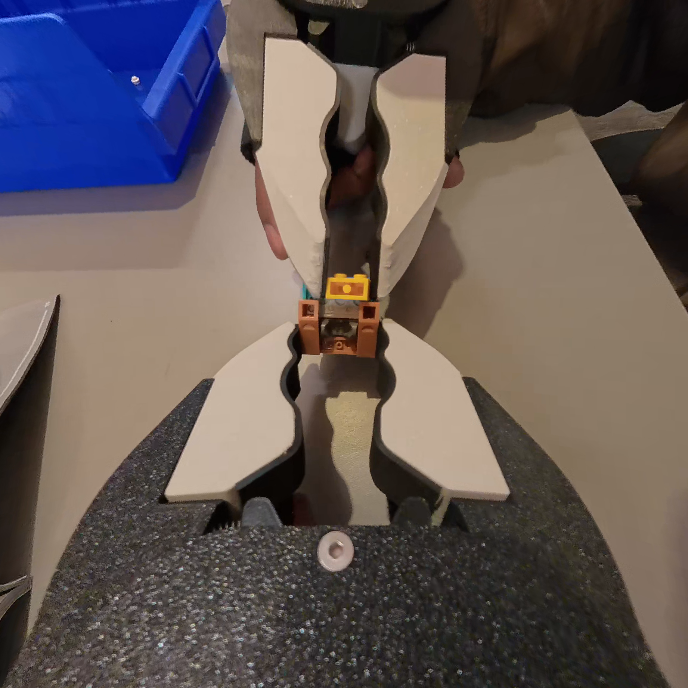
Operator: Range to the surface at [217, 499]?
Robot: 6.1cm
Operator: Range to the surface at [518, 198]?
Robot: 21.2cm
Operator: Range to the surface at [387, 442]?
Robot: 7.3cm
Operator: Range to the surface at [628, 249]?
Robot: 18.7cm
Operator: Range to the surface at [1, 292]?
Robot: 21.3cm
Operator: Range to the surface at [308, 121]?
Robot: 10.9cm
